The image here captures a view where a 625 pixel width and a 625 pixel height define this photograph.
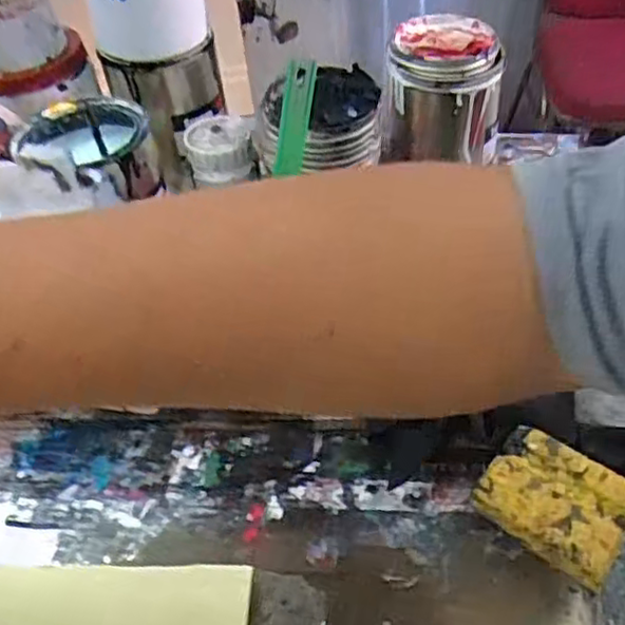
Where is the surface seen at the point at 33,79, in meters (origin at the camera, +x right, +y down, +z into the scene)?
(-0.247, -0.207, 0.628)

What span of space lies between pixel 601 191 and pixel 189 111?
525mm

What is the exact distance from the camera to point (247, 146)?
2.051ft

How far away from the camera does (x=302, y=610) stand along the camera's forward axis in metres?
0.456

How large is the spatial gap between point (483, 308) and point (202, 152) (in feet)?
1.431

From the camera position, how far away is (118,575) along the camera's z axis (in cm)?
47.4

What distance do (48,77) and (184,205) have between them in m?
0.499

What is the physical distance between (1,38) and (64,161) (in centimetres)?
28.1

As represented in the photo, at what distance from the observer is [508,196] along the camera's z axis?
0.791 feet

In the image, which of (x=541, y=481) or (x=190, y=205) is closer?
(x=190, y=205)

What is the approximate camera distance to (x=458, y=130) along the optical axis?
660 mm

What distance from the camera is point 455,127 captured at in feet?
2.157

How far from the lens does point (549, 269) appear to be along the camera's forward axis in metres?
0.233

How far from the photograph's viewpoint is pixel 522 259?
9.23 inches

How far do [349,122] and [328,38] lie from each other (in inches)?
5.83

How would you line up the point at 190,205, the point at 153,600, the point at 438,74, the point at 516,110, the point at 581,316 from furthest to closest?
the point at 516,110 > the point at 438,74 > the point at 153,600 > the point at 581,316 > the point at 190,205

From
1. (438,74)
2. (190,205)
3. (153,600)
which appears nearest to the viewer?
(190,205)

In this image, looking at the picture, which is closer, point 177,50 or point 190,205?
point 190,205

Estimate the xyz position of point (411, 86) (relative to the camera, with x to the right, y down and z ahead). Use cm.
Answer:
(9.0, -20.7, 62.7)

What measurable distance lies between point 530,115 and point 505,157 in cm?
128.9

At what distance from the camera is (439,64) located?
623 millimetres

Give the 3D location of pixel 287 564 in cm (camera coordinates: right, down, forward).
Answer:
(-1.6, 17.0, 47.7)

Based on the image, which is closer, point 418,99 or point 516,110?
point 418,99
